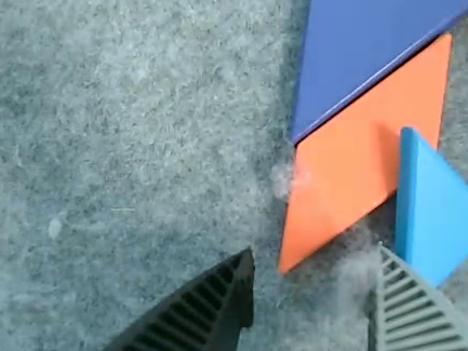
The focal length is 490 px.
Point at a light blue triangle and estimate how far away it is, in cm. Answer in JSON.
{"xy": [438, 213], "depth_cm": 11.5}
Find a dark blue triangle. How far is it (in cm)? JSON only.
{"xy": [374, 39], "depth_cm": 12.7}
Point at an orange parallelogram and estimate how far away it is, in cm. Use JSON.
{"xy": [358, 184], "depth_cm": 12.4}
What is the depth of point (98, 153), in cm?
14.8
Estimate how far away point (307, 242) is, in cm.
12.6
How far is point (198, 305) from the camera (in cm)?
10.7
